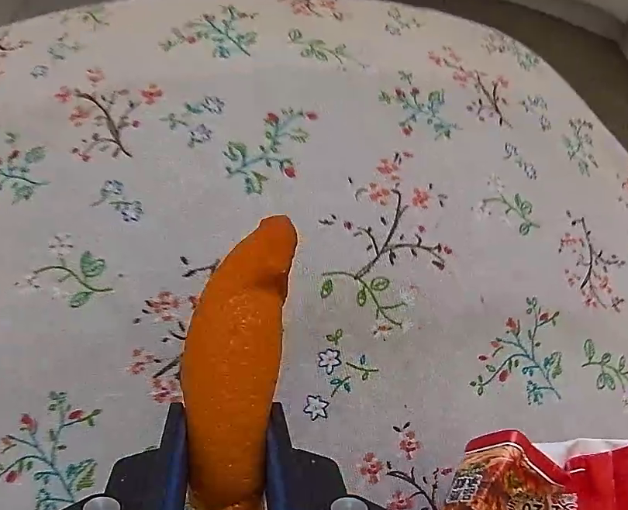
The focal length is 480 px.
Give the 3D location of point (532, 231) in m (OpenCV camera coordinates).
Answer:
(0.107, -0.013, 0.217)

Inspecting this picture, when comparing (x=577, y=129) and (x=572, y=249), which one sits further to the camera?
(x=577, y=129)

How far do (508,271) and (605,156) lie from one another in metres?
0.141

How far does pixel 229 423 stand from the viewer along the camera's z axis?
9.8 centimetres

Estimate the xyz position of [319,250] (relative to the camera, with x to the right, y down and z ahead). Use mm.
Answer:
(2, -2, 187)

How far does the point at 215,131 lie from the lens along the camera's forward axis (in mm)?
201

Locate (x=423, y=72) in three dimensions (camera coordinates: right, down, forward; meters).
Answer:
(0.063, -0.100, 0.247)

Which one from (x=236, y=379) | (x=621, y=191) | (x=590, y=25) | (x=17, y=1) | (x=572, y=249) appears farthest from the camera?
(x=590, y=25)

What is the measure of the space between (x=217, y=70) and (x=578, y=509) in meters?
0.233

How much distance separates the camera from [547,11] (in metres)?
0.851

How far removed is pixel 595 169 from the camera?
25.6 cm

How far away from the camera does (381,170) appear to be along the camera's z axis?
0.686 feet

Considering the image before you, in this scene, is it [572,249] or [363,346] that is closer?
[363,346]

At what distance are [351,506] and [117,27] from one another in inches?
9.85

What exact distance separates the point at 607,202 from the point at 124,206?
0.259 meters

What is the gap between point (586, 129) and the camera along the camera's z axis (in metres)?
0.273

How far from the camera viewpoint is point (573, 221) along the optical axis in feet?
0.750

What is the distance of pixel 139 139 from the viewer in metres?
0.194

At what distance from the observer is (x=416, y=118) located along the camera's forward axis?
0.750 feet

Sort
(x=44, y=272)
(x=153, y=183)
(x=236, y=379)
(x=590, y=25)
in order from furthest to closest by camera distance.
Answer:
1. (x=590, y=25)
2. (x=153, y=183)
3. (x=44, y=272)
4. (x=236, y=379)

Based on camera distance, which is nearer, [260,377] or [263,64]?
[260,377]

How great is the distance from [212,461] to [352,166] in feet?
0.475

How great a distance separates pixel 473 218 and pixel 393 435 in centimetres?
10.3
